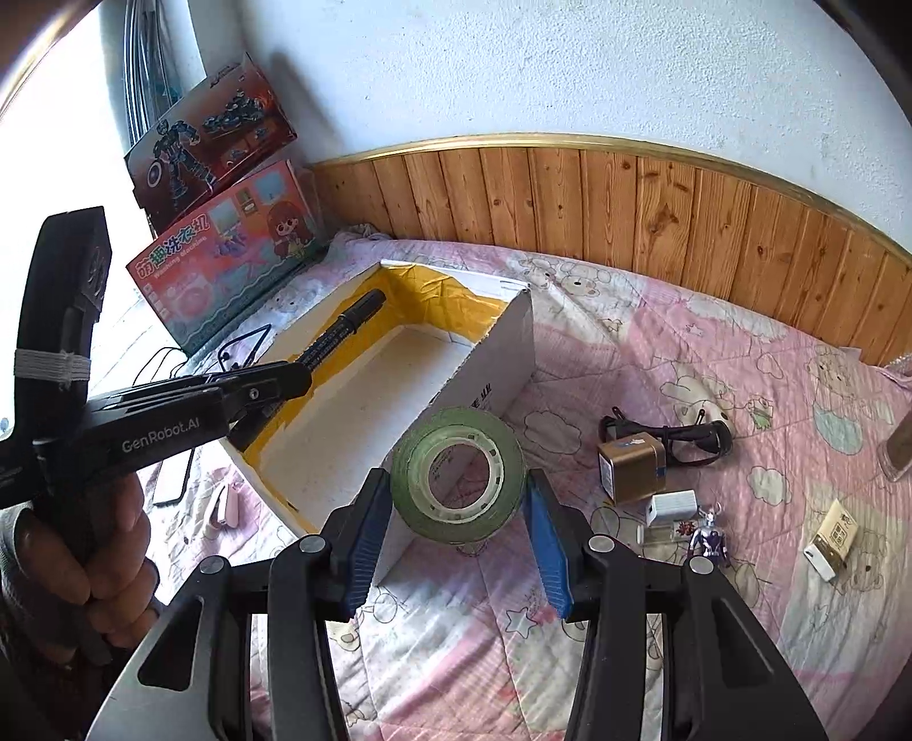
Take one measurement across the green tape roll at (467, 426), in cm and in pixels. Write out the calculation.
Physical size ≈ 4.7 cm
Edges: (458, 407), (458, 544)
Size in the image = 544 − 407 = 137 px
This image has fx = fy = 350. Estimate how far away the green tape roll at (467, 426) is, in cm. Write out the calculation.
Depth = focal length × physical size / size in the image = 350 × 4.7 / 137 = 12.0 cm
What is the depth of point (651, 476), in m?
0.26
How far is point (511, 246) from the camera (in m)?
0.64
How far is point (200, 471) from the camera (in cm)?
40.8
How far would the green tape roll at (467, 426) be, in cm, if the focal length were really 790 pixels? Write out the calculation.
Depth = focal length × physical size / size in the image = 790 × 4.7 / 137 = 27.1 cm
